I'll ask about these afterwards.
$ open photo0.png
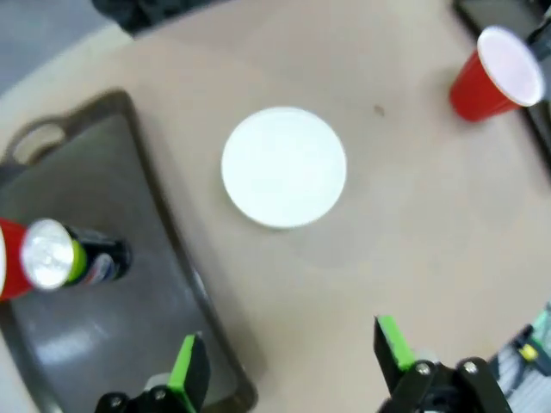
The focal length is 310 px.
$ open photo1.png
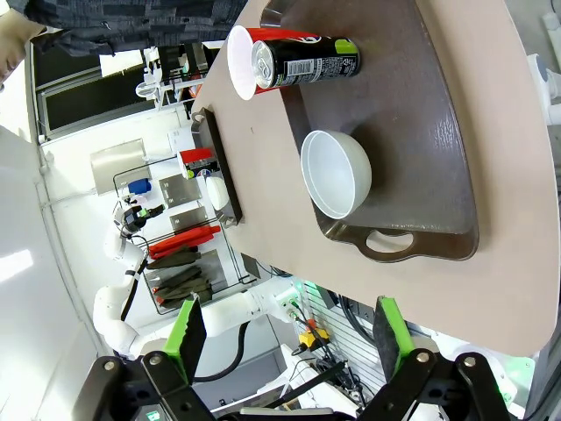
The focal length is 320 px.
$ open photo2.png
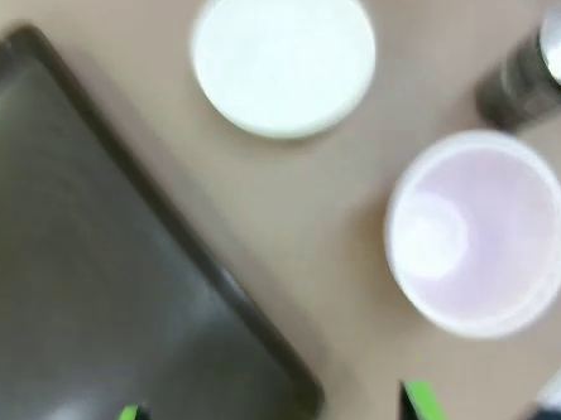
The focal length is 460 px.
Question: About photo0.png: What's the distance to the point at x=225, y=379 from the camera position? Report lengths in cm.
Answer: 28.8 centimetres.

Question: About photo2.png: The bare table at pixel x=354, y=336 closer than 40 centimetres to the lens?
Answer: yes

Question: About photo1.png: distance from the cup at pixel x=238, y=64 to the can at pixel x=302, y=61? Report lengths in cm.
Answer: It's about 16.8 centimetres.

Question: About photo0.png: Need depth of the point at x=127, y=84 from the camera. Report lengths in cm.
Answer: Looks like 32.6 centimetres.

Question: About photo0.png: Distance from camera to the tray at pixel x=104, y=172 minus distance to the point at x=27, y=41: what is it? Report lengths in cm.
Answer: Estimated -75.5 centimetres.

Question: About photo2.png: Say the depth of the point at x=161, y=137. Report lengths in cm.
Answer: Around 31.6 centimetres.

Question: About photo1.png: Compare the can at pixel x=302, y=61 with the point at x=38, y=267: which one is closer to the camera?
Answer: That would be the can at pixel x=302, y=61.

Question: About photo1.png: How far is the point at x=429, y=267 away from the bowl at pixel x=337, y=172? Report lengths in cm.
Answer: Roughly 17.6 centimetres in a straight line.

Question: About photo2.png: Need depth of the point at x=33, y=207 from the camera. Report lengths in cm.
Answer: 29.5 centimetres, roughly.

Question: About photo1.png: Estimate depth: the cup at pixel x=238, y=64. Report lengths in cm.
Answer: Maybe 42.6 centimetres.

